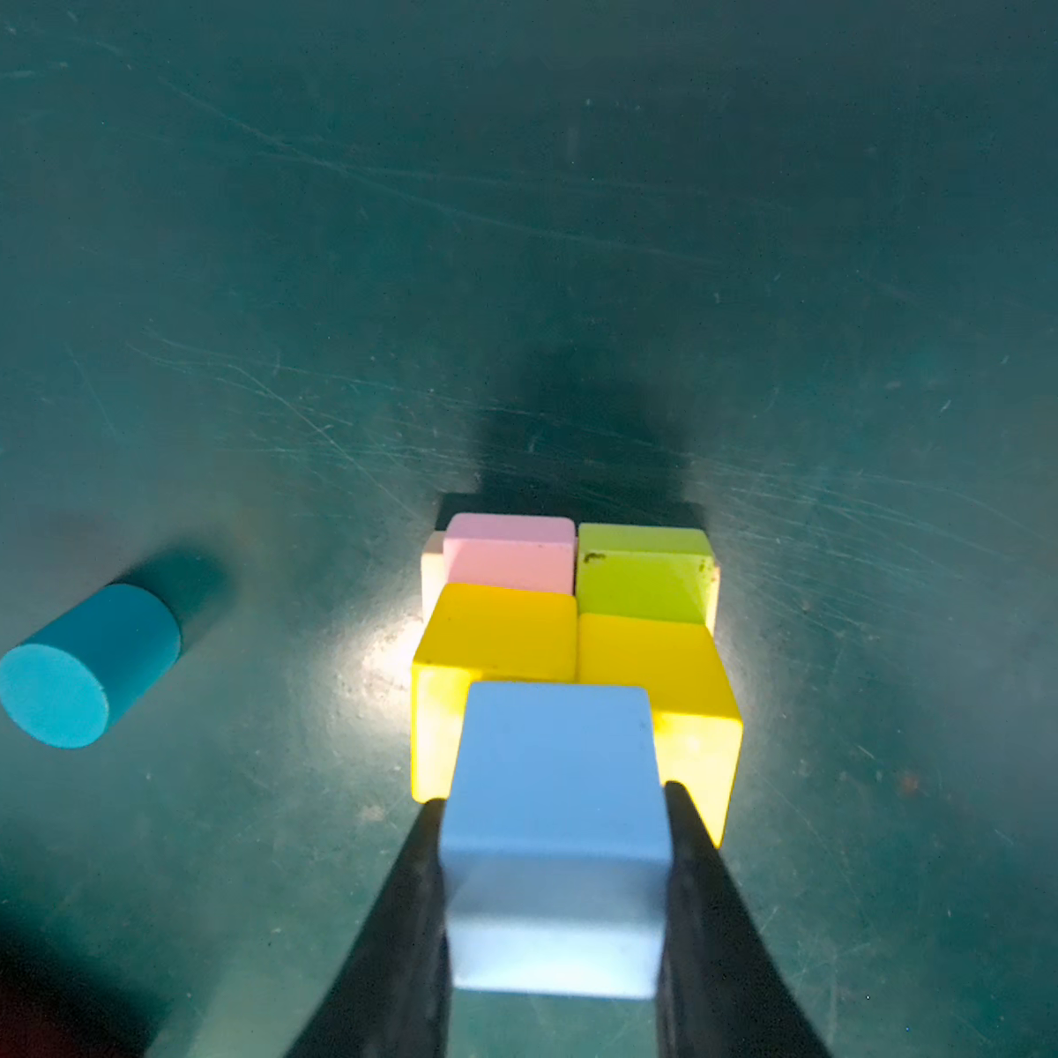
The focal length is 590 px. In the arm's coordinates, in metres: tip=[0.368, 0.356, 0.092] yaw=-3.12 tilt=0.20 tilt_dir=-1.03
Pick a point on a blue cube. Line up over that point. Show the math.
Blue cube: at (555, 862)
Going straight down, the gripper lands at: (525, 823)
Error right in the image ≈ 0.005 m
Error up in the image ≈ 0.013 m (measured parallel to the ground, though from here the point appears below the landing spot)
Image right, in the arm's axes = (cos(yaw), sin(yaw)) = (cos(-3.12), sin(-3.12)) = (-1.000, -0.022)
Image up, in the arm's axes = (-sin(yaw), cos(yaw)) = (0.022, -1.000)
Move = error right × image right + error up × image up = 0.005 × (-1.000, -0.022) + 0.013 × (0.022, -1.000) = (-0.005, -0.013) m
Target = tip + move = (0.368, 0.356) + (-0.005, -0.013) = (0.363, 0.343) m
Distance to move = √((-0.005)² + (-0.013)²) = 0.014 m
Lined up before the move (within 0.02 m)? 0.014 < 0.02, so yes
